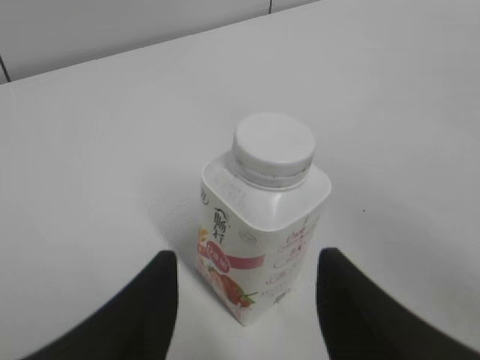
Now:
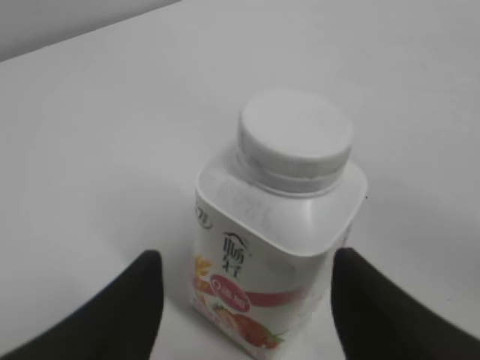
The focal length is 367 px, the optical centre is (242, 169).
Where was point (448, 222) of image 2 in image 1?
[427, 257]
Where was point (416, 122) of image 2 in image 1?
[424, 163]
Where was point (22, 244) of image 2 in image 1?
[60, 212]
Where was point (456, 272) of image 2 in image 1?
[420, 302]
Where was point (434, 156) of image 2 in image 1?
[432, 196]
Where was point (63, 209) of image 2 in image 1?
[96, 191]
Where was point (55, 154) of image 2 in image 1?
[101, 147]
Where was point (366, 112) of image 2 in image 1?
[376, 147]
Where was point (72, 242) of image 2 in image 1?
[97, 217]
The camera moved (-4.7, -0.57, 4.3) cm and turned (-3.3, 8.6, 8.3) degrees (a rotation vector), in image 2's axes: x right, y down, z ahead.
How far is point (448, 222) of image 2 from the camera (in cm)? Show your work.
In image 1: (427, 257)
Lens distortion: small
With the camera's turn undone = (427, 257) rotated by (3.3, -8.6, -8.3) degrees = (369, 209)
Shift in x = 369 − 448 = -79 px
Pixels from centre = 369 − 242 = 127 px
Depth = (focal length × move right − pixels from centre × move ahead) ÷ shift = (367 × (-4.7) − 127 × 4.3) ÷ (-79) = (-1724.9 − 546.1) ÷ (-79) = -2271 ÷ (-79) = 28.7 cm
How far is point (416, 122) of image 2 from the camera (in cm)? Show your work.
In image 1: (424, 163)
Lens distortion: small
With the camera's turn undone = (424, 163) rotated by (3.3, -8.6, -8.3) degrees = (356, 122)
Shift in x = 356 − 416 = -60 px
Pixels from centre = 356 − 242 = 114 px
Depth = (focal length × move right − pixels from centre × move ahead) ÷ shift = (367 × (-4.7) − 114 × 4.3) ÷ (-60) = (-1724.9 − 490.2) ÷ (-60) = -2215.1 ÷ (-60) = 36.9 cm
